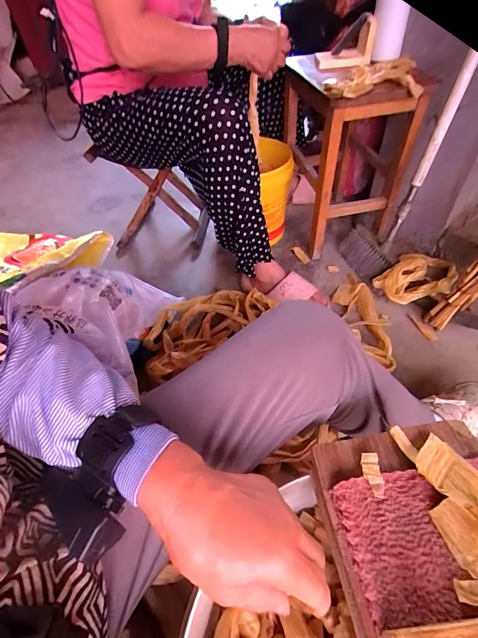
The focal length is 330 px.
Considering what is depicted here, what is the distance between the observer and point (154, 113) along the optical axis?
2.151ft

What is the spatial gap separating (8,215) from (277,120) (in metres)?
1.118

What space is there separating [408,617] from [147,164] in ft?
2.895

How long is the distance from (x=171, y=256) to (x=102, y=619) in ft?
3.084

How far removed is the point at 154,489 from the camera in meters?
0.219

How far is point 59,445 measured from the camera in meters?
0.235

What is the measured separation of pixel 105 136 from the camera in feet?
2.553

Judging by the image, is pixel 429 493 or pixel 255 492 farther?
pixel 429 493

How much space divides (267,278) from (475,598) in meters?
0.685

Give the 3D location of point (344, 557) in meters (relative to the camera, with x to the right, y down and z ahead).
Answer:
(0.084, 0.189, 0.262)

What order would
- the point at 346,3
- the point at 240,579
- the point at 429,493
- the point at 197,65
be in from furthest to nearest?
1. the point at 346,3
2. the point at 197,65
3. the point at 429,493
4. the point at 240,579

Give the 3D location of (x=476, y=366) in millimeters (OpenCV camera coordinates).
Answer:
(505, 102, 706)

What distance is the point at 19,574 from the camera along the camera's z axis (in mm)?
218

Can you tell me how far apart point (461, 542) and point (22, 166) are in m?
1.935

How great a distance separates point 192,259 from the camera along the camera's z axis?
1.045 metres

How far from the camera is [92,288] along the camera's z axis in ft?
2.076

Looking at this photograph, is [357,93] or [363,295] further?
[363,295]

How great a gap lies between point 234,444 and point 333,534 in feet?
0.361

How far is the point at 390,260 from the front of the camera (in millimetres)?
842

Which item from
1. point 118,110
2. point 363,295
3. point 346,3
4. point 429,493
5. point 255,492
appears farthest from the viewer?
point 346,3

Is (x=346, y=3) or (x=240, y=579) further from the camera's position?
(x=346, y=3)

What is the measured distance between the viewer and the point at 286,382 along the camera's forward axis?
31.5cm

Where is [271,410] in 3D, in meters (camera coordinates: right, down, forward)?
(0.031, 0.088, 0.319)
